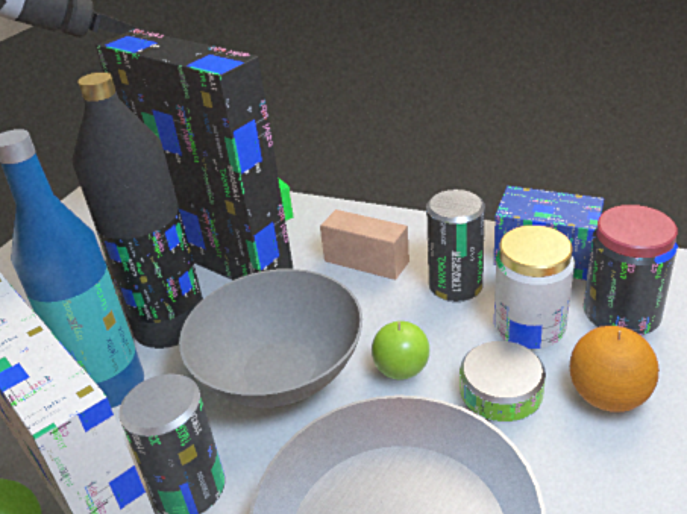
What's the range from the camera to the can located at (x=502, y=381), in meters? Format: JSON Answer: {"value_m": 0.697}
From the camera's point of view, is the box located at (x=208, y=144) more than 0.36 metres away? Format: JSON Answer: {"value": true}
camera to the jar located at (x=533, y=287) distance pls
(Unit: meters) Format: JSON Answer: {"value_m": 0.717}
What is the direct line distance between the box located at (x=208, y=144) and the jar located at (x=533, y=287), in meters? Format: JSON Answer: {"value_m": 0.384}
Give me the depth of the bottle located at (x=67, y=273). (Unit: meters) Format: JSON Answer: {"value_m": 0.665}
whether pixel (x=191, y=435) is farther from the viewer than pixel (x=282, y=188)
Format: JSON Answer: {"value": false}
